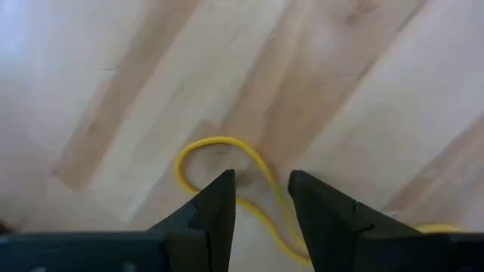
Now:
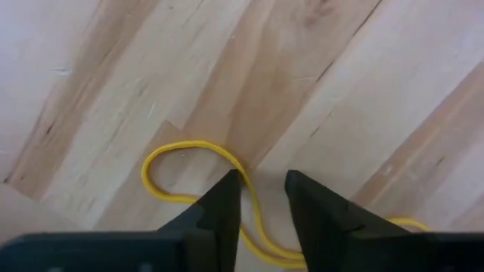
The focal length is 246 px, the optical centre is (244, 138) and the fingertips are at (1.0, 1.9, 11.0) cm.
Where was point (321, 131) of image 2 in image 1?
[357, 133]
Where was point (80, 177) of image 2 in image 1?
[121, 170]
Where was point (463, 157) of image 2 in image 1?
out of view
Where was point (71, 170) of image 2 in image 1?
[113, 164]
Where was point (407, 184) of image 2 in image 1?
[451, 189]
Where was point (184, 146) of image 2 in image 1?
[213, 142]
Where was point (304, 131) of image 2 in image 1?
[340, 133]
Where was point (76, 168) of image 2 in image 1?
[117, 162]
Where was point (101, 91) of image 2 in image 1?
[143, 90]
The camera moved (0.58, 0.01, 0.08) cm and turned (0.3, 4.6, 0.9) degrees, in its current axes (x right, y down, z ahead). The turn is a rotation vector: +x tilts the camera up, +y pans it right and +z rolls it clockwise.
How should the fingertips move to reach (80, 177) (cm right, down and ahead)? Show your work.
Match in image 1: (121, 170)
Lens distortion: small
With the camera's turn undone = (121, 170) rotated by (-0.3, -4.6, -0.9) degrees = (96, 175)
Parallax in x = 96 - 80 = 16 px
Pixels from centre = 96 - 244 = -148 px
Depth = (focal length × move right - pixels from centre × move ahead) / parallax = (246 × 0.58 - (-148) × 0.08) / 16 = (142.68 - (-11.84)) / 16 = 154.52 / 16 = 9.7 cm
Right of the camera = (x - centre x) × depth / focal length = (80 - 244) × 9.7 / 246 = -6.5 cm
Down from the camera = (y - centre y) × depth / focal length = (177 - 138) × 9.7 / 246 = 1.5 cm
Offset = (right, down, depth) - fingertips = (-6.5, 1.5, 9.7) - (1.0, 1.9, 11.0) = (-7.5, -0.4, -1.3) cm
If I closed now, would that point be between the fingertips? no
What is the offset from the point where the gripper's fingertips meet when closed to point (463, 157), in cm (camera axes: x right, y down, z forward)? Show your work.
Match in image 1: out of view, so can't triangulate
Depth by eye ≈ 9.2 cm
Right of the camera = (x - centre x) × depth / focal length = (463 - 244) × 9.2 / 246 = 8.2 cm
Down from the camera = (y - centre y) × depth / focal length = (157 - 138) × 9.2 / 246 = 0.7 cm
Offset = (right, down, depth) - fingertips = (8.2, 0.7, 9.2) - (1.0, 1.9, 11.0) = (7.2, -1.2, -1.8) cm
If I closed now, would that point be between the fingertips? no
